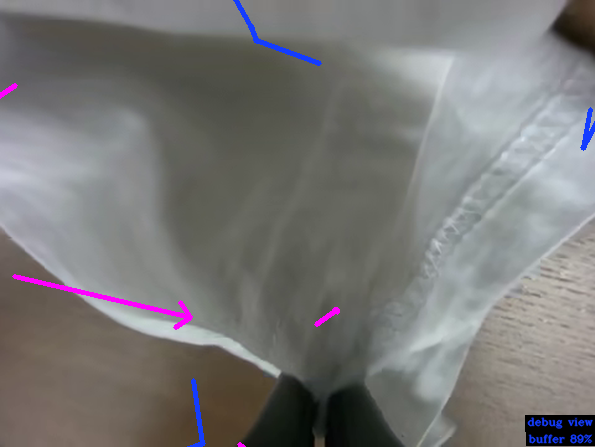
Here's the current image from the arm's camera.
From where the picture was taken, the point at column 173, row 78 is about ten centimetres away.
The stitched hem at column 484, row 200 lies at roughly nine centimetres from the camera.
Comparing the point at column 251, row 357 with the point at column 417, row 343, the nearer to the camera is the point at column 417, row 343.
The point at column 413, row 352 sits twelve centimetres from the camera.
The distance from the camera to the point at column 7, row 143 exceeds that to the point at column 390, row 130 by three centimetres.
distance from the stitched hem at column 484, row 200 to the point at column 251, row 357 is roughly ten centimetres
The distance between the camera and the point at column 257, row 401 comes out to seventeen centimetres.
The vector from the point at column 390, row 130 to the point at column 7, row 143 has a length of eleven centimetres.
